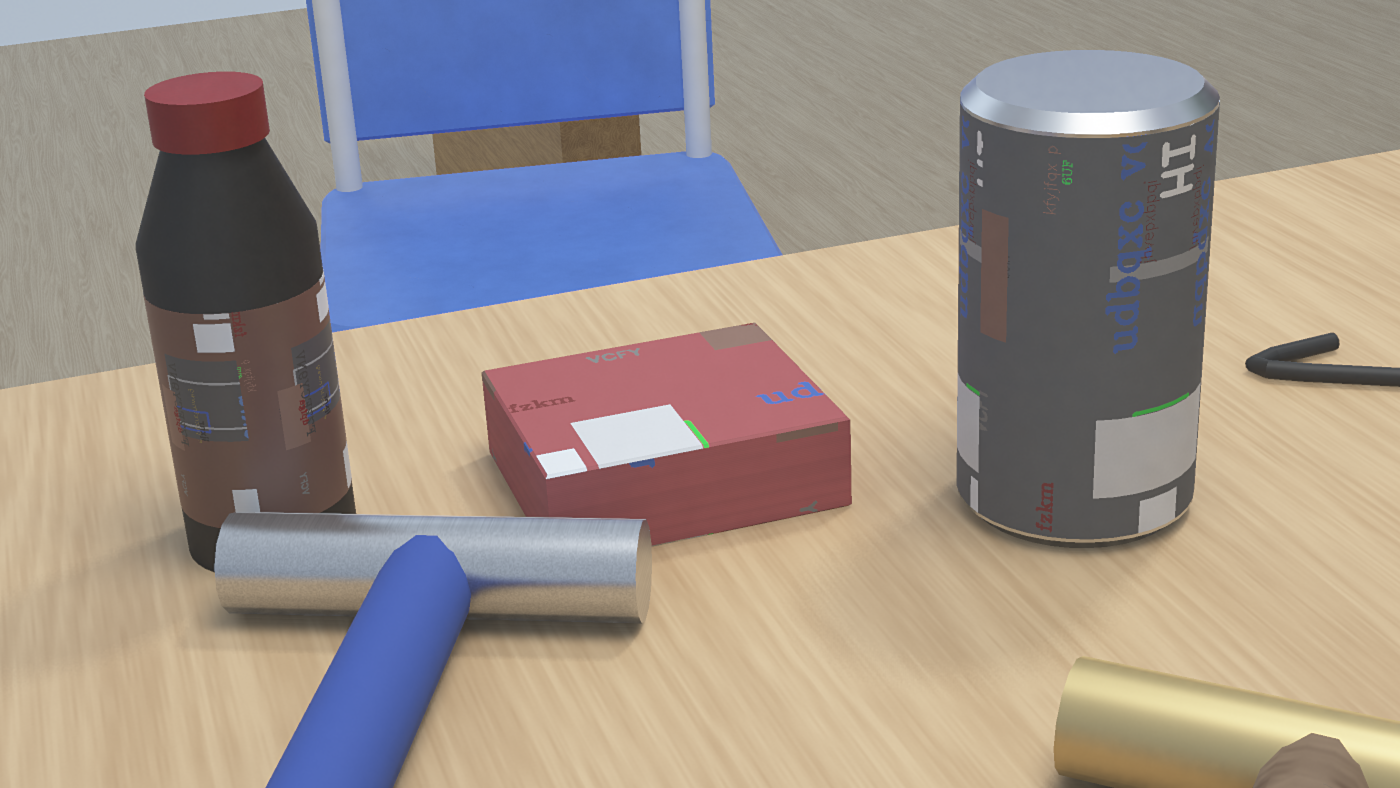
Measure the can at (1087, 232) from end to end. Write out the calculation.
Physical size ≈ 13.3 cm
Edges: (1081, 547), (1091, 50)
Size in pixels = sqrt((1091 - 1081)^2 + (547 - 50)^2) = 497 px
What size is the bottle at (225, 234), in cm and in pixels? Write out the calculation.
Physical size ≈ 11.8 cm
Edges: (198, 73), (273, 512)
Size in pixels = sqrt((273 - 198)^2 + (512 - 73)^2) = 445 px
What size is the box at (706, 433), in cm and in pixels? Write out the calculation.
Physical size ≈ 10.2 cm
Edges: (500, 470), (840, 410)
Size in pixels = sqrt((840 - 500)^2 + (470 - 410)^2) = 345 px
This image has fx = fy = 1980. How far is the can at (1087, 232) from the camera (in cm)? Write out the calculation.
Distance from the camera = focal length * physical size / size in pixels = 1980 * 13.3 / 497 = 53.0 cm
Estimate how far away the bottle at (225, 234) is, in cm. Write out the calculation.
Distance from the camera = focal length * physical size / size in pixels = 1980 * 11.8 / 445 = 52.5 cm
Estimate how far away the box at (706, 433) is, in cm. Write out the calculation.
Distance from the camera = focal length * physical size / size in pixels = 1980 * 10.2 / 345 = 58.5 cm
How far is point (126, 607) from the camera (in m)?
0.533
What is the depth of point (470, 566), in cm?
50.3
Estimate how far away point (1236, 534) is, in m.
0.540
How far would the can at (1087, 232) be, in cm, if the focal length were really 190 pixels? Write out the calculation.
Distance from the camera = focal length * physical size / size in pixels = 190 * 13.3 / 497 = 5.1 cm
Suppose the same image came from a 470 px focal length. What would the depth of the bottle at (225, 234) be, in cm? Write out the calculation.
Distance from the camera = focal length * physical size / size in pixels = 470 * 11.8 / 445 = 12.5 cm
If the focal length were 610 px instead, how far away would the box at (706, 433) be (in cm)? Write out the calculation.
Distance from the camera = focal length * physical size / size in pixels = 610 * 10.2 / 345 = 18.0 cm
